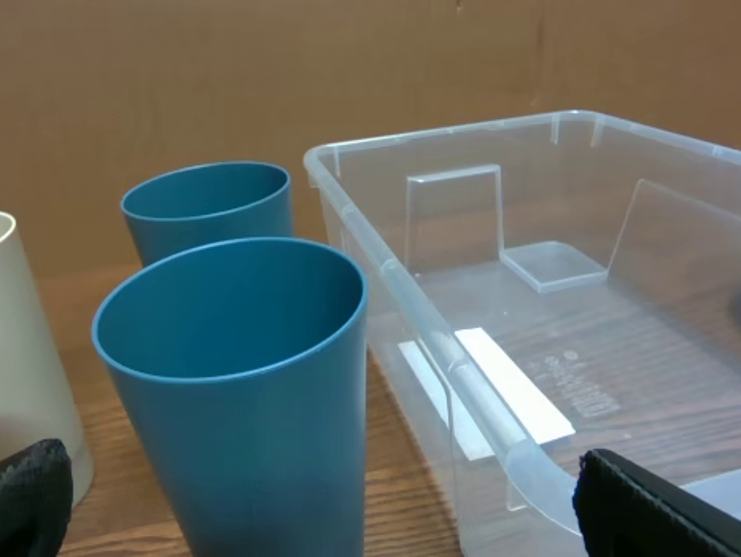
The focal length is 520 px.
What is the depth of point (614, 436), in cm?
31.3
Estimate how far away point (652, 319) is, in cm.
41.4
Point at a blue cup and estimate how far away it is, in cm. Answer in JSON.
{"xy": [228, 330], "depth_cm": 22.1}
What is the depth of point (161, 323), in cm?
20.0
